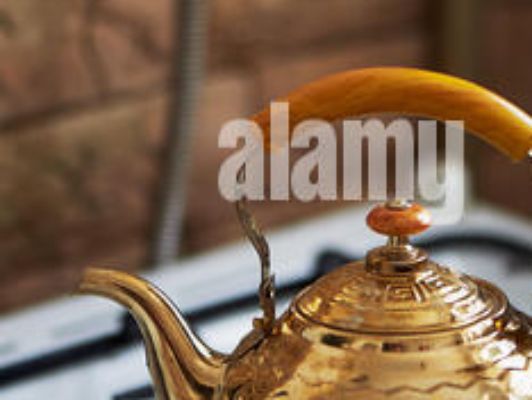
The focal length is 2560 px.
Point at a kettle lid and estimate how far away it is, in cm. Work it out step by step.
Pixel: (399, 287)
Edges: (308, 287), (501, 292)
Apparent span = sqrt((501 - 308)^2 + (292 - 287)^2) = 193 px
Actual span ≈ 9.1 cm
Distance = focal length * actual span / apparent span = 2560 * 9.1 / 193 = 120.7 cm
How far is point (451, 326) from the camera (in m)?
1.189
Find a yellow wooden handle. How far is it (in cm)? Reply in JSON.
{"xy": [412, 103], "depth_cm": 117.7}
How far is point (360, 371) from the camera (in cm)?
117.3
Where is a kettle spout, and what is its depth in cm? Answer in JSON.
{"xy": [169, 355], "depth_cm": 127.1}
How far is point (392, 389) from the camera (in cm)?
116.6
